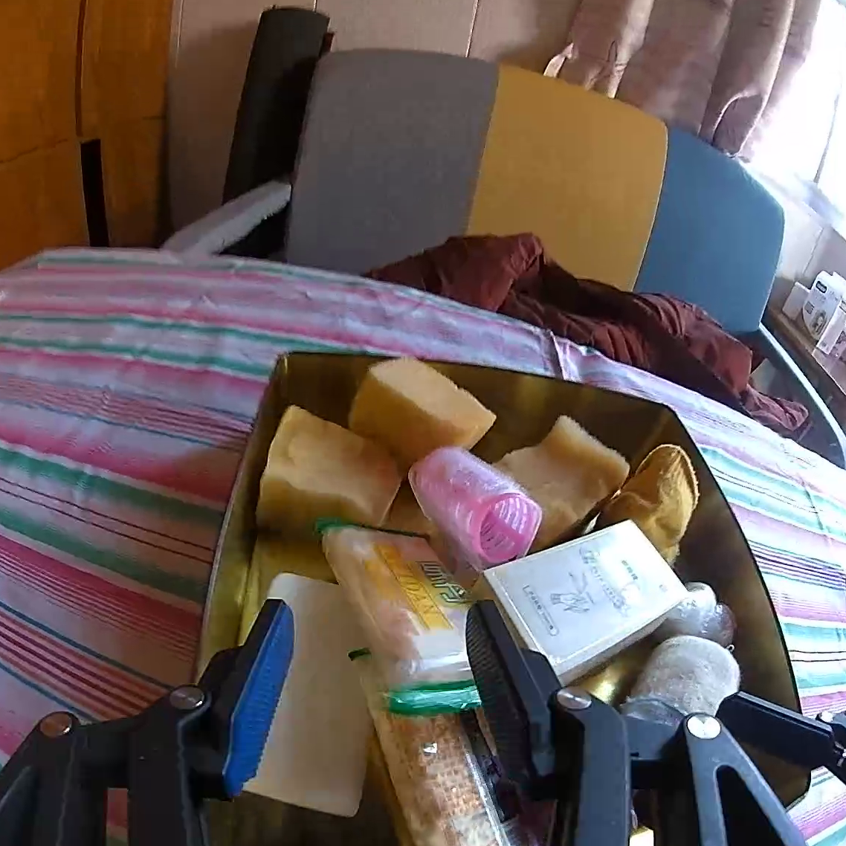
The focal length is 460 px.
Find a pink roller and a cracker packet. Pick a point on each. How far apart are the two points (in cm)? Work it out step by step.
Pink roller: at (475, 505), depth ~ 18.4 cm
Cracker packet: at (412, 609), depth ~ 16.4 cm
Difference across the image ~ 4.6 cm
Depth difference = 18.4 - 16.4 = 2.0 cm
Total distance = sqrt(difference across the image**2 + depth difference**2) = sqrt(4.6**2 + 2.0**2) = 5.0 cm
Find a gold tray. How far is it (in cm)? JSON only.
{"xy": [538, 394], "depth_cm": 28.3}
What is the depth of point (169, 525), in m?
0.237
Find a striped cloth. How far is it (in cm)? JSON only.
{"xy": [18, 453], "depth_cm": 25.4}
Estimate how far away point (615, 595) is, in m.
0.171
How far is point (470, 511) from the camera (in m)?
0.185
